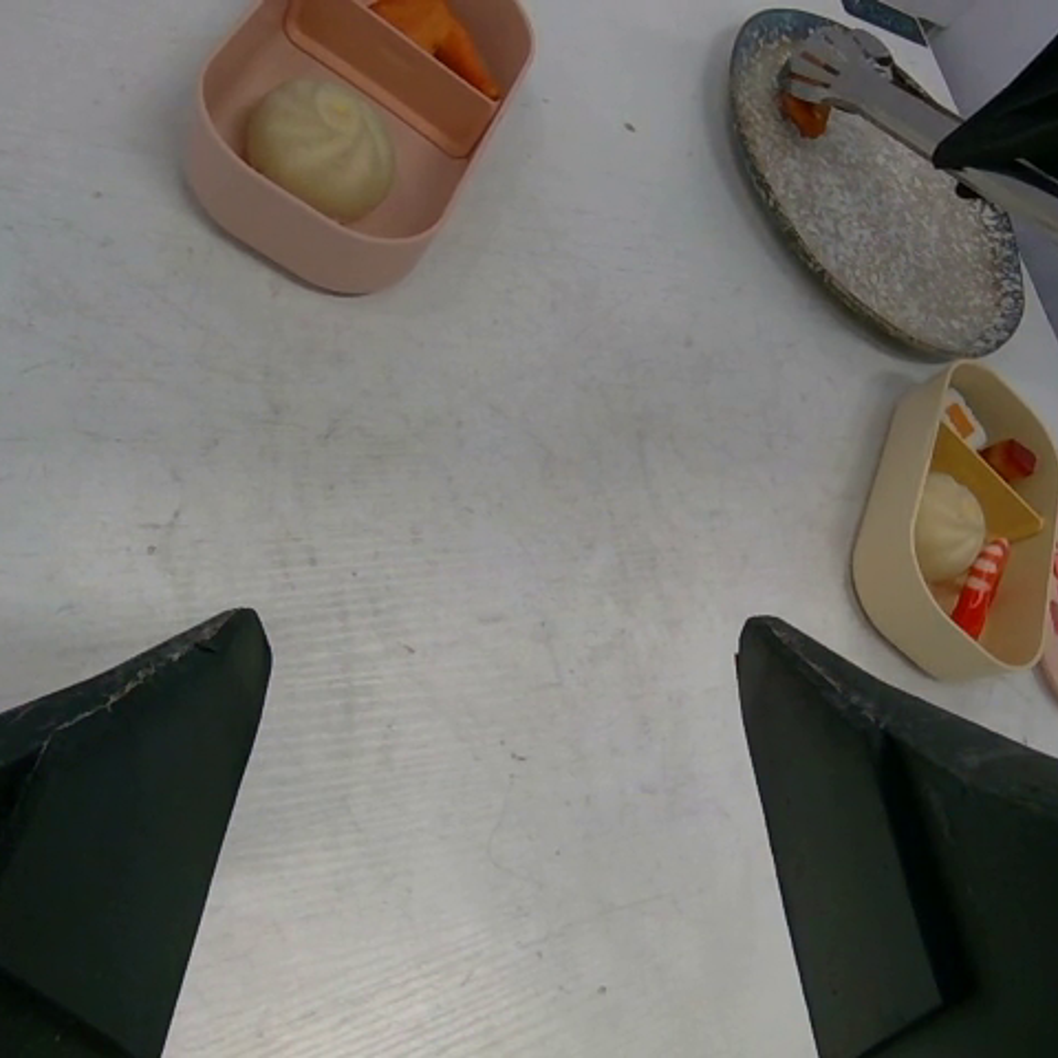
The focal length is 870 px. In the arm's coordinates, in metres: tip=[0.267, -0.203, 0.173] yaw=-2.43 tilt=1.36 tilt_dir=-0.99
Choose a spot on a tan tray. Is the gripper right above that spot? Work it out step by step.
Tan tray: pixel (900, 605)
Spot straight below the gripper: (256, 773)
Error right in the image ~ 0.290 m
Error up in the image ~ 0.102 m
Image right, in the arm's axes = (cos(yaw), sin(yaw)) = (cos(-2.43), sin(-2.43)) = (-0.757, -0.653)
Image up, in the arm's axes = (-sin(yaw), cos(yaw)) = (0.653, -0.757)
Move = error right * image right + error up * image up = 0.290 * (-0.757, -0.653) + 0.102 * (0.653, -0.757) = (-0.153, -0.267) m
New position = tip + move = (0.267, -0.203) + (-0.153, -0.267) = (0.114, -0.470) m
Distance to move = sqrt((-0.153)**2 + (-0.267)**2) = 0.308 m
Lined up (within 0.02 m)? 0.308 >= 0.02, so no
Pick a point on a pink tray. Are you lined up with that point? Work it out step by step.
Pink tray: pixel (439, 120)
Spot straight below the gripper: (256, 773)
Error right in the image ~ 0.037 m
Error up in the image ~ 0.292 m
Image right, in the arm's axes = (cos(yaw), sin(yaw)) = (cos(-2.43), sin(-2.43)) = (-0.757, -0.653)
Image up, in the arm's axes = (-sin(yaw), cos(yaw)) = (0.653, -0.757)
Move = error right * image right + error up * image up = 0.037 * (-0.757, -0.653) + 0.292 * (0.653, -0.757) = (0.163, -0.245) m
New position = tip + move = (0.267, -0.203) + (0.163, -0.245) = (0.430, -0.448) m
Distance to move = sqrt(0.163**2 + (-0.245)**2) = 0.294 m
Lined up (within 0.02 m)? 0.294 >= 0.02, so no
